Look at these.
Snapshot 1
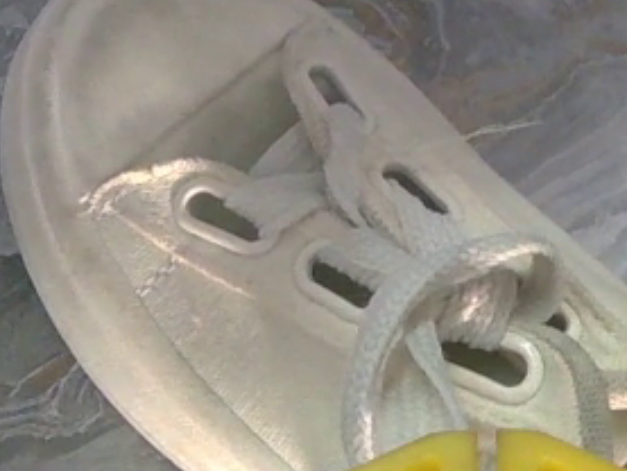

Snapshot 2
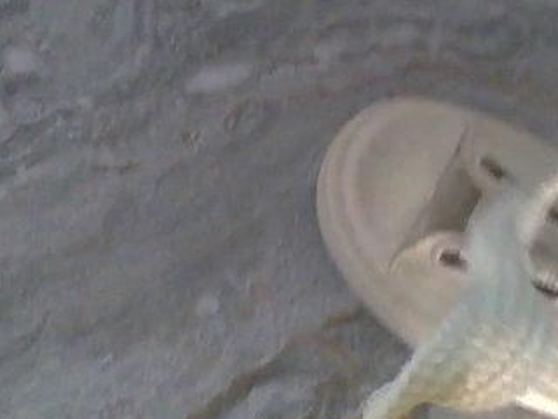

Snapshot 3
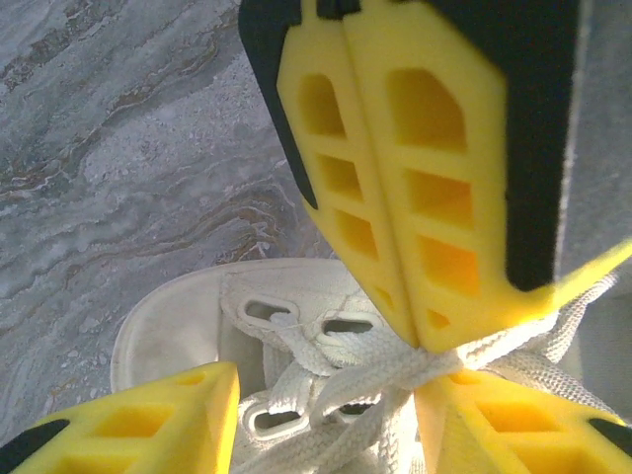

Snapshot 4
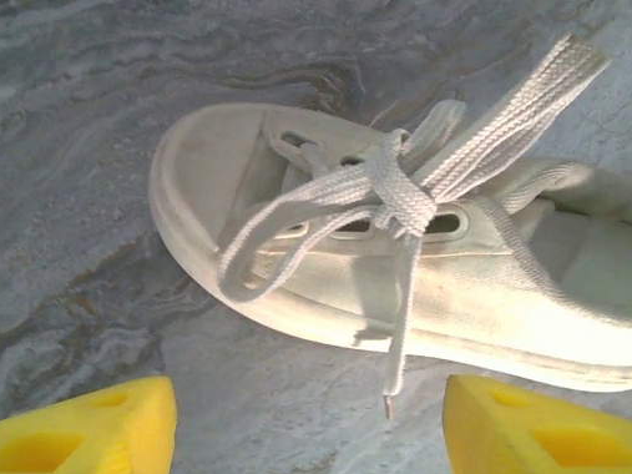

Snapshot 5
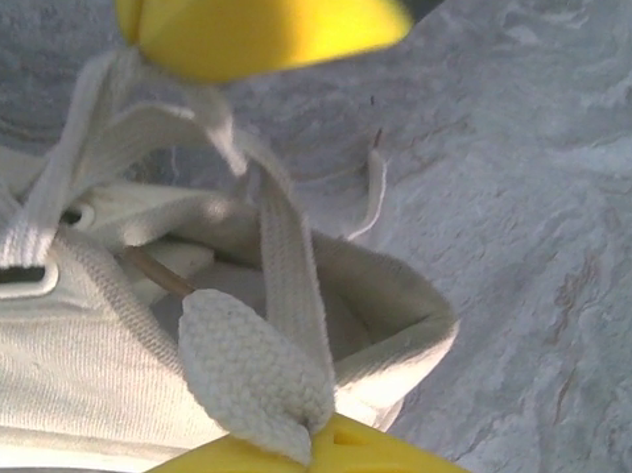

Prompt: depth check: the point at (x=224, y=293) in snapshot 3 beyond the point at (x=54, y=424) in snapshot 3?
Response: Yes.

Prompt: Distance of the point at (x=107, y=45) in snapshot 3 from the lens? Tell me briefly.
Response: It's about 28.2 centimetres away.

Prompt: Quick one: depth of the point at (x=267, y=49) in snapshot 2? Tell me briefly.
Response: 35.0 centimetres from the camera.

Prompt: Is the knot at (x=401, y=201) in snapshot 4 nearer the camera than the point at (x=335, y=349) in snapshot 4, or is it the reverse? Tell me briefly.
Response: That would be the knot at (x=401, y=201) in snapshot 4.

